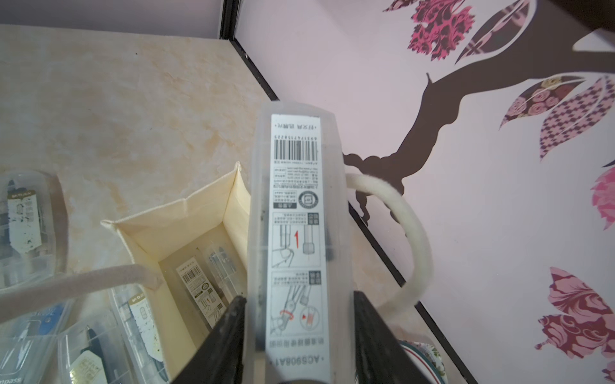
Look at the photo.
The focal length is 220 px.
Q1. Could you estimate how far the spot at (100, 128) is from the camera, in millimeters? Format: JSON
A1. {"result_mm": 341}

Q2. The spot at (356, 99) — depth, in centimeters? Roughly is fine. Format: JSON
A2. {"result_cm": 44}

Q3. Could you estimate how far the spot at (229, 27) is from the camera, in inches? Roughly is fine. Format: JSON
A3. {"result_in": 24}

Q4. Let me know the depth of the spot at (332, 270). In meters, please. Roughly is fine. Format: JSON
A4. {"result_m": 0.09}

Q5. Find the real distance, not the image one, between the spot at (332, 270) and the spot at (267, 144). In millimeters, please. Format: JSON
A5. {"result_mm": 62}

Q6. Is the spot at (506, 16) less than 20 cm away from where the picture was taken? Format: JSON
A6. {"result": false}

